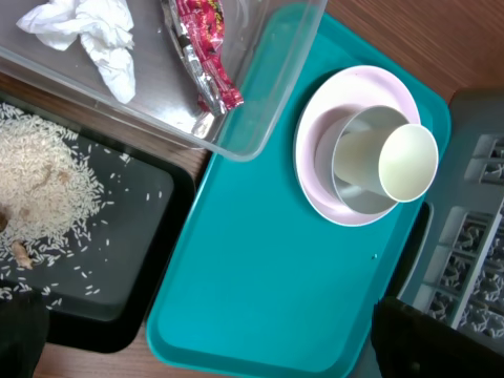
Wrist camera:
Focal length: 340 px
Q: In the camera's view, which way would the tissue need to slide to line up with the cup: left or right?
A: Right.
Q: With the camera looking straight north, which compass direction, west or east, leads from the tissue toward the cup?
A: East.
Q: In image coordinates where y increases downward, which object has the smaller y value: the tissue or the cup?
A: The tissue.
